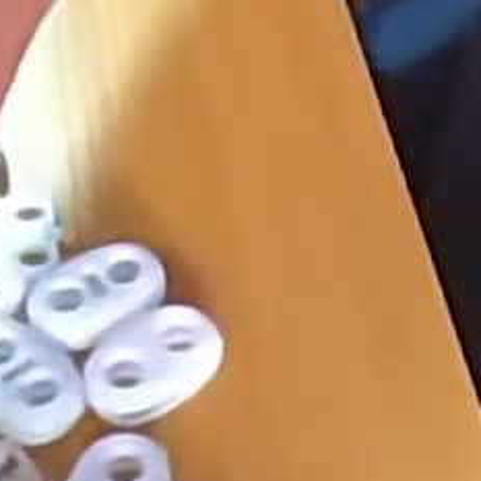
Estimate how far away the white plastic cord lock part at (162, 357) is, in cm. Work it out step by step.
Endpoints: (86, 401), (216, 327)
Real size ≈ 2.3 cm
Size in pixels = √((216 − 86)² + (401 − 327)²) = 150 px
Focal length ≈ 1510 px
Depth = focal length × real size ÷ size in pixels = 1510 × 2.3 ÷ 150 = 23.2 cm
